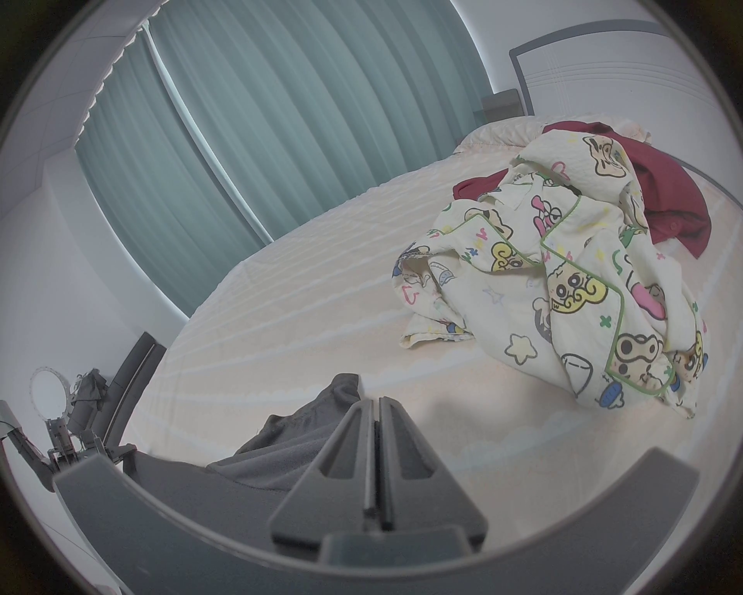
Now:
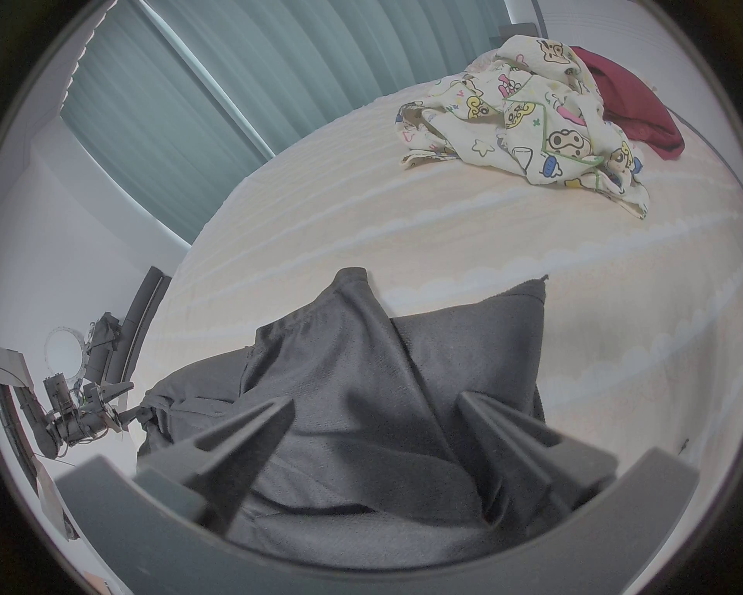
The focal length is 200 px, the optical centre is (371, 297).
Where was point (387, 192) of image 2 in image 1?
[383, 393]
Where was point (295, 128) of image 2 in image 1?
[292, 213]
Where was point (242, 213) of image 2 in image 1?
[227, 322]
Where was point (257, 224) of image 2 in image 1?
[237, 357]
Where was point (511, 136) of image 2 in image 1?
[561, 328]
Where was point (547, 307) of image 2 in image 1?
out of view
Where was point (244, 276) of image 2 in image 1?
[220, 442]
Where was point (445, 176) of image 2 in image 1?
[462, 378]
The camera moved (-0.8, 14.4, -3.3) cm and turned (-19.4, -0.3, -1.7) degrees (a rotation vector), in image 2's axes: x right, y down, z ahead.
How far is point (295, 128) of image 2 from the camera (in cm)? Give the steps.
Match in image 1: (292, 213)
Lens distortion: too large to triangulate
Depth ≈ 102.9 cm
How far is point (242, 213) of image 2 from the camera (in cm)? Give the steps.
Match in image 1: (227, 322)
Lens distortion: too large to triangulate
Depth ≈ 50.9 cm
